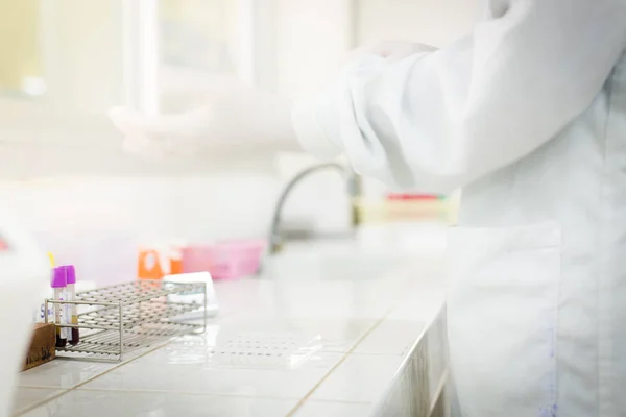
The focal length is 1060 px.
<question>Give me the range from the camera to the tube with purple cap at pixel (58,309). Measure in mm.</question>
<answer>1027 mm</answer>
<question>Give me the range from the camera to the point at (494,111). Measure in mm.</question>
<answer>883 mm</answer>
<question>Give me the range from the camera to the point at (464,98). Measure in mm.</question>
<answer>896 mm</answer>
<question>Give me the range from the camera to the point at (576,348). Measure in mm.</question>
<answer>931 mm</answer>
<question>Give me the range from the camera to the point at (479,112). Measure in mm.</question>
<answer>884 mm</answer>
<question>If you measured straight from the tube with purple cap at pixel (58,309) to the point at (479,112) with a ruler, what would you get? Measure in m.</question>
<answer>0.449 m</answer>
